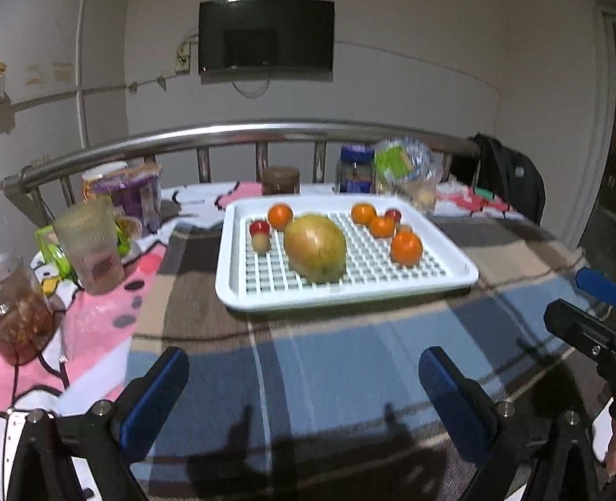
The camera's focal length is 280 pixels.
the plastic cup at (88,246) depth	25.7 cm
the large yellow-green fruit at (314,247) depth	28.2 cm
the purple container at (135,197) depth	36.4 cm
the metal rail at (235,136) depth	59.0 cm
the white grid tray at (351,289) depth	26.7 cm
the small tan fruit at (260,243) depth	35.6 cm
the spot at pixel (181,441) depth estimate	15.7 cm
